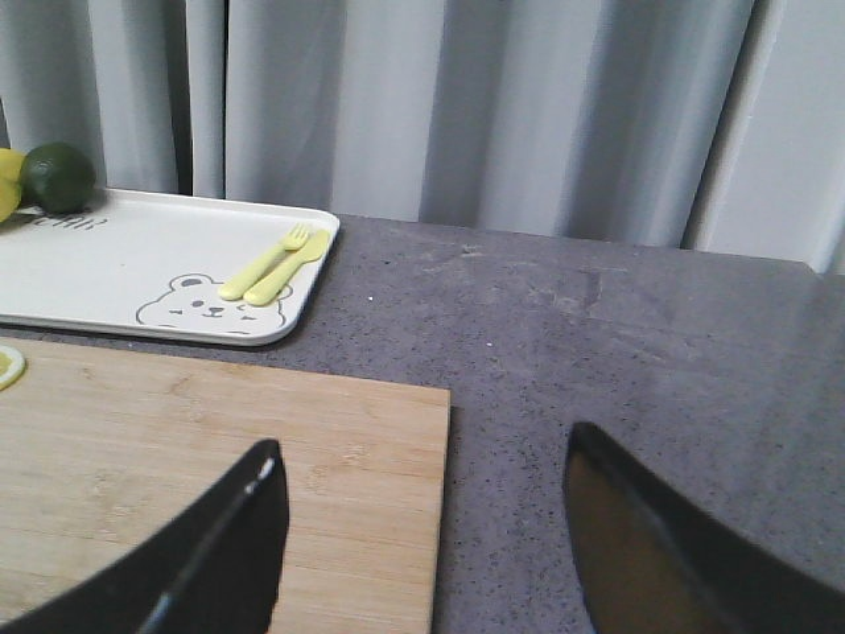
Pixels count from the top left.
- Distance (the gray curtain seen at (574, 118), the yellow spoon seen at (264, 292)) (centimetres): 37.9
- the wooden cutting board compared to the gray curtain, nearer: wooden cutting board
